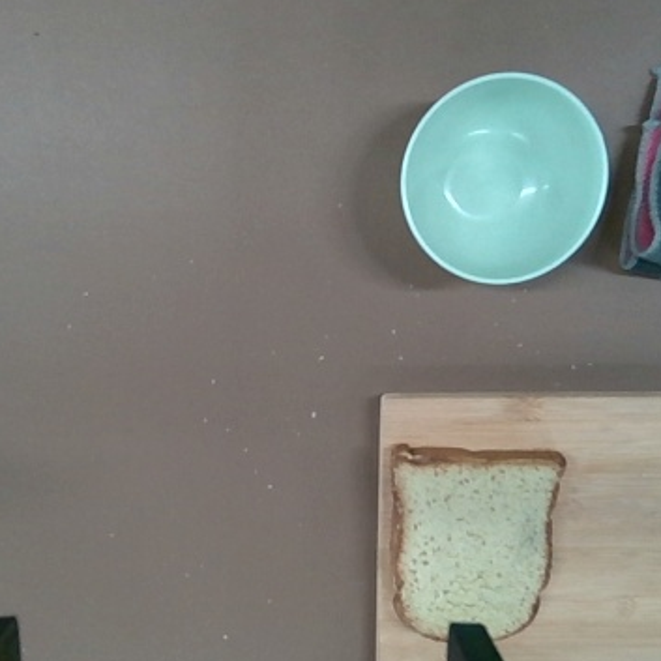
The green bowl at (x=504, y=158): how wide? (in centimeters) About 11.7cm.
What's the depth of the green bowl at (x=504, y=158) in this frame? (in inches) About 17.7in.
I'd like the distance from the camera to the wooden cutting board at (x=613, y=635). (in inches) About 20.6in.
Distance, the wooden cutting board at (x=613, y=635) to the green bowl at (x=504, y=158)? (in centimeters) About 34.9cm.
